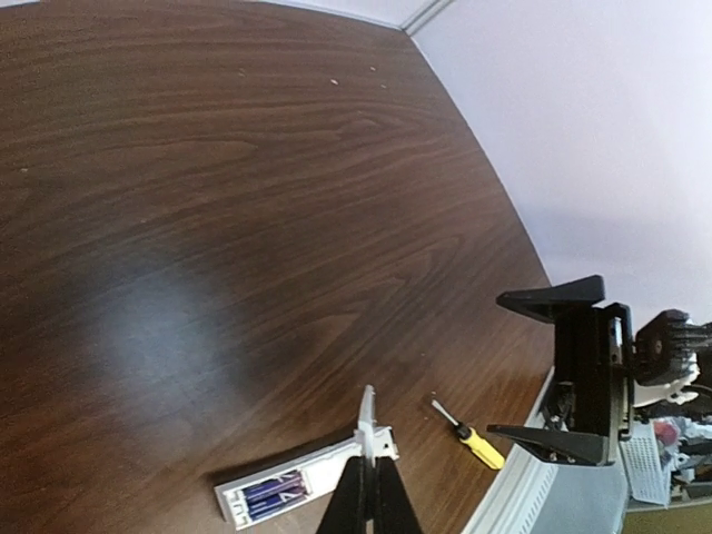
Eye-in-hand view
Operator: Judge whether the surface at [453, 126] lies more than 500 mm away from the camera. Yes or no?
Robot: yes
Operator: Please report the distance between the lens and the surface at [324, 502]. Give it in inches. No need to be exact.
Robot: 10 in
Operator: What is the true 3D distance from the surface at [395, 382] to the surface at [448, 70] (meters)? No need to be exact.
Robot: 0.66 m
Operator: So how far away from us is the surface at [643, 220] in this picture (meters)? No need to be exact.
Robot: 0.57 m
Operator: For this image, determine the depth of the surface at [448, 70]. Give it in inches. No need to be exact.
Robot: 28 in
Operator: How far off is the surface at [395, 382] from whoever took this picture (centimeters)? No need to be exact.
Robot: 35 cm
